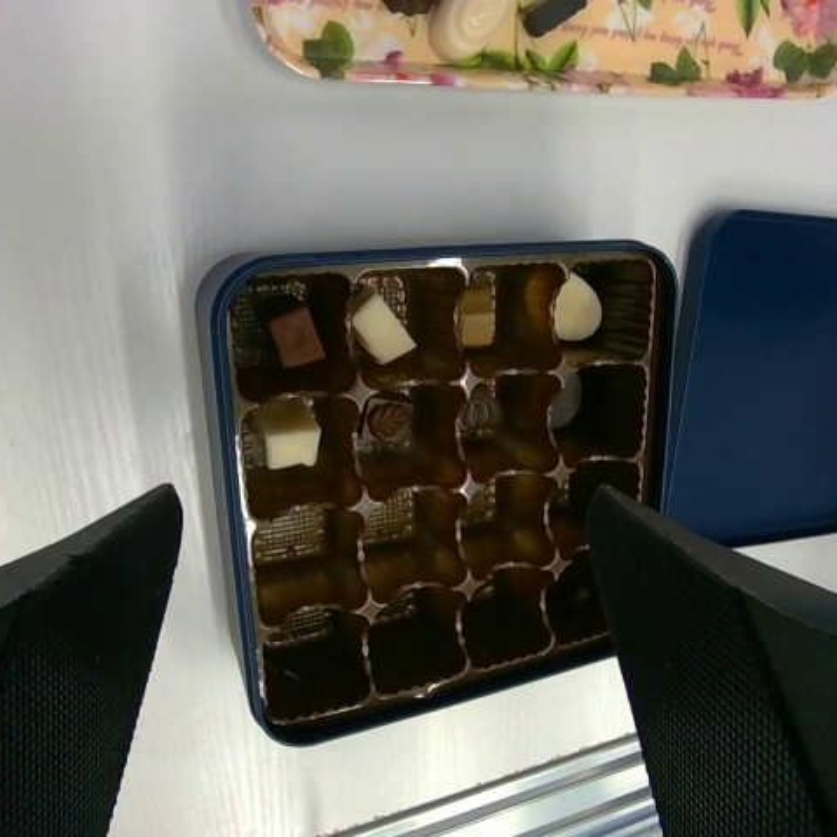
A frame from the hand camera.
Question: If the lid is the target, is a rightward correction in the camera view the wrong move?
Answer: no

Question: Is a leftward sweep from the image centre the one that risks meeting the lid?
Answer: no

